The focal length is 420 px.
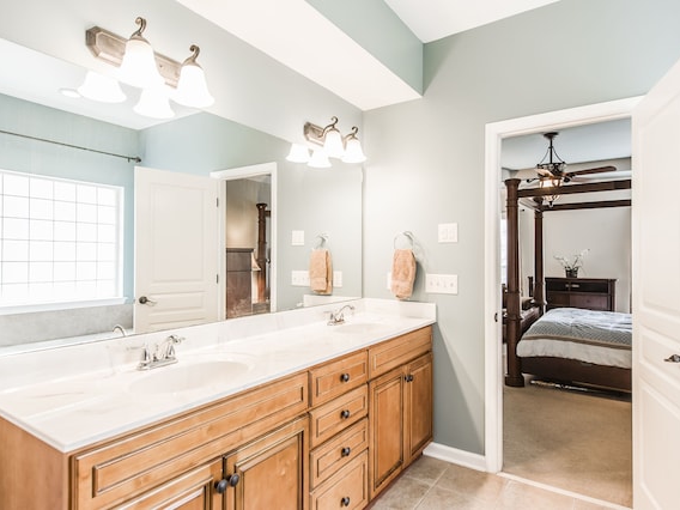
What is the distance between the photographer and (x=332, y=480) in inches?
68.7

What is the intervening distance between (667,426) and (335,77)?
234 cm

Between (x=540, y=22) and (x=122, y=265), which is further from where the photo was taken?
(x=540, y=22)

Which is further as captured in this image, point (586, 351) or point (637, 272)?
point (586, 351)

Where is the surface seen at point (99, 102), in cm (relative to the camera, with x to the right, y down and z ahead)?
(-87, -56, 153)

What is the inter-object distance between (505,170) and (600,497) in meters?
5.03

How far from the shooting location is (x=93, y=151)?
152 cm

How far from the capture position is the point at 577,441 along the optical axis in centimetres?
287

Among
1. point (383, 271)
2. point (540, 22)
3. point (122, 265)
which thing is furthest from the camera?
point (383, 271)

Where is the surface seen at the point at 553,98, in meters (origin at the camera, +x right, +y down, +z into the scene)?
(1.18, -0.86, 2.30)

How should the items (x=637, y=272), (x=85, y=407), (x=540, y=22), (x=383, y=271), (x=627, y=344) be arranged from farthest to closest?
1. (x=627, y=344)
2. (x=383, y=271)
3. (x=540, y=22)
4. (x=637, y=272)
5. (x=85, y=407)

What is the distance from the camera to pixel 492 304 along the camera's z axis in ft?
8.08

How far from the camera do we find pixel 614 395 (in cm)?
380

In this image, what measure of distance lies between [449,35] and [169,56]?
1748 millimetres

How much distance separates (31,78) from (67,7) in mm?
279

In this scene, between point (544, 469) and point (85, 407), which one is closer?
point (85, 407)

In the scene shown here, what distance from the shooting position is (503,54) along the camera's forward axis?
2.44m

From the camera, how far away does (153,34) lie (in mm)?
1658

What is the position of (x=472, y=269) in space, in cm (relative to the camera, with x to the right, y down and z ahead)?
(81, 9, 254)

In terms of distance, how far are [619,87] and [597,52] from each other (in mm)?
230

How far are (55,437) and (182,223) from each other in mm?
1035

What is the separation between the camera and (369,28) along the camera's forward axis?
7.14 feet

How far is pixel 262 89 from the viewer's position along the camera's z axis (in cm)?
224
